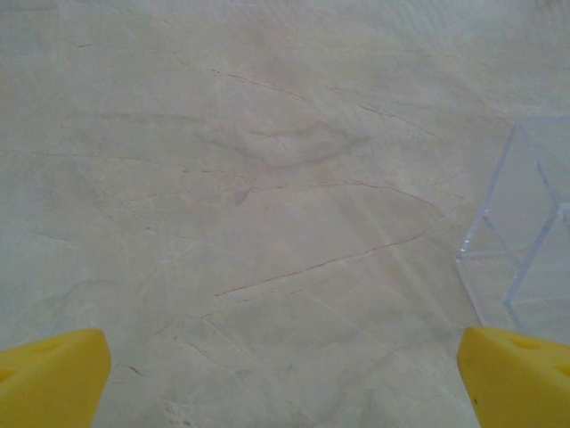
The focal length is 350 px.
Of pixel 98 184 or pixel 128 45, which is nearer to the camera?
pixel 98 184

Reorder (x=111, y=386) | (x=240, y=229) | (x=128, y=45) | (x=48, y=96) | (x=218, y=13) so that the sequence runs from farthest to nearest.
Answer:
1. (x=218, y=13)
2. (x=128, y=45)
3. (x=48, y=96)
4. (x=240, y=229)
5. (x=111, y=386)

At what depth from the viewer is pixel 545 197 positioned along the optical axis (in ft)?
0.609

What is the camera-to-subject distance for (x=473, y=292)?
0.499ft

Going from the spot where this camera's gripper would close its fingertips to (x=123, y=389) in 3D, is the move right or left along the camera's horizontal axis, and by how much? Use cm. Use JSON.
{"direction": "left", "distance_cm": 5.7}

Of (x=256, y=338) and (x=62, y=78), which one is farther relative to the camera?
(x=62, y=78)

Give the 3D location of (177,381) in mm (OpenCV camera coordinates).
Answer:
(-37, 61, 127)

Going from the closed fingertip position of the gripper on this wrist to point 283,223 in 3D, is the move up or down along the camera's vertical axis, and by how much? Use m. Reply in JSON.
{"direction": "up", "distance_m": 0.031}

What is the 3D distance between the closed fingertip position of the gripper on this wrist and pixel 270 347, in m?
0.046

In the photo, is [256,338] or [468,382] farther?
[256,338]

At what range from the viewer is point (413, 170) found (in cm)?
19.2

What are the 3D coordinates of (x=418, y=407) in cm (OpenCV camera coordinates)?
(5.0, 7.0, 12.6)

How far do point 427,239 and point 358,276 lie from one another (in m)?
0.041

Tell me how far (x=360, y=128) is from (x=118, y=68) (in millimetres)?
165

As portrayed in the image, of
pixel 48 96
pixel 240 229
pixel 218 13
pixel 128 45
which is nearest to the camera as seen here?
pixel 240 229

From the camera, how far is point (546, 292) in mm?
153

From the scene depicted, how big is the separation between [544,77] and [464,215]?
15.7 centimetres

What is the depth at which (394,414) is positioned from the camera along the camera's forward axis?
124 mm

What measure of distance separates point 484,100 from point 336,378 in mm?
206

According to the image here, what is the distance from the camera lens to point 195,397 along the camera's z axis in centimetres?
12.4

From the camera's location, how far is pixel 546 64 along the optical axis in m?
0.259

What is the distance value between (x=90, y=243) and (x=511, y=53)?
1.036 feet

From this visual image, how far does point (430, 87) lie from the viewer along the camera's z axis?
23.6 centimetres

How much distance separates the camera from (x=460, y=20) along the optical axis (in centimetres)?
29.1

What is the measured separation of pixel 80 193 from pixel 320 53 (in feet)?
0.607

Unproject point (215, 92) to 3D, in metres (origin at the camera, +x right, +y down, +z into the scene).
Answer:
(-0.041, -0.078, 0.223)

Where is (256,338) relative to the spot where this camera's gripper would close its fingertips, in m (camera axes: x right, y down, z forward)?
(-0.010, 0.013, 0.045)
